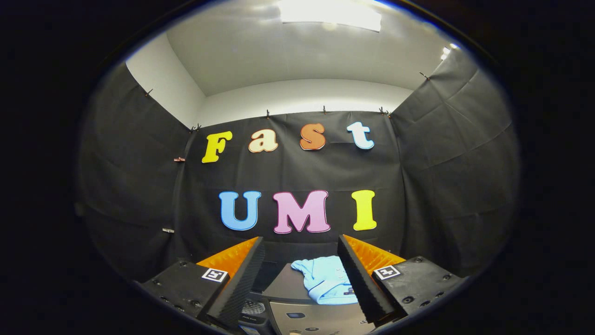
more distant: point (314, 106) or point (281, 277)	point (314, 106)
distance from camera to point (347, 205) (centimeters)	91.9
measured depth of point (429, 176) (centimeters)	72.4
point (347, 82) depth (centimeters)	188.9
point (423, 222) z-depth (centimeters)	68.8
viewer distance to point (303, 97) (centimeters)	172.2
